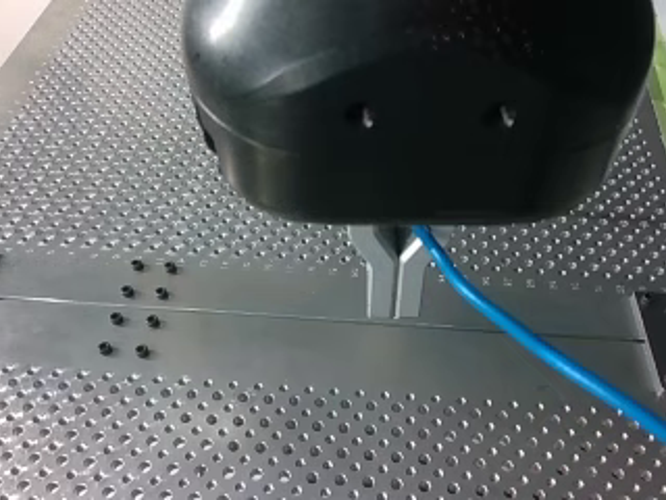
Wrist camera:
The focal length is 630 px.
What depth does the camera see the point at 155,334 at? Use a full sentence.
The camera is separated from the point at 155,334 by 530 mm.
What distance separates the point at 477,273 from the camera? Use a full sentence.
Relative to the camera, the point at 477,273 sits at a depth of 576 mm.
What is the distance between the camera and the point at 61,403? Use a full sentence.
The estimated depth of the point at 61,403 from the camera is 486 mm.
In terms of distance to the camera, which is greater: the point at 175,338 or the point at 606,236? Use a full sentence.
Between the point at 175,338 and the point at 606,236, the one lying at greater depth is the point at 606,236.
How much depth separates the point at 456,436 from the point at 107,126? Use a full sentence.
Behind the point at 456,436, at a greater camera distance, sits the point at 107,126, by 252 mm.
